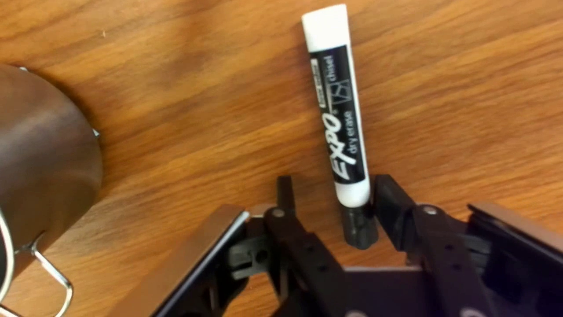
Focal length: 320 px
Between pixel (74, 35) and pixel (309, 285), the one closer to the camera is pixel (309, 285).
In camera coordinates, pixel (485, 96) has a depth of 15.8 cm.
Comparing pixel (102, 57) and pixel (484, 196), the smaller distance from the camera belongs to pixel (102, 57).
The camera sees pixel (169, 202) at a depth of 18.2 cm.
